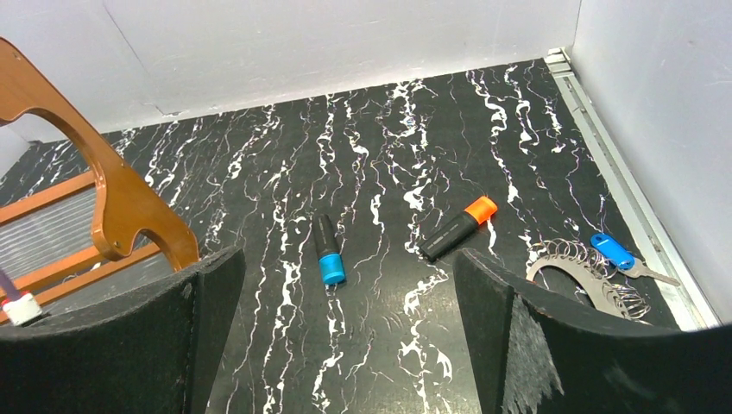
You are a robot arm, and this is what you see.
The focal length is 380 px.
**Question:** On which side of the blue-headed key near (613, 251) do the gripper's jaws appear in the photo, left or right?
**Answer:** left

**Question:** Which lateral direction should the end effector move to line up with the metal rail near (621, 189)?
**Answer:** right

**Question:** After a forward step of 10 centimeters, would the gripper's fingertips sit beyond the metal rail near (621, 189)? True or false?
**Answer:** false

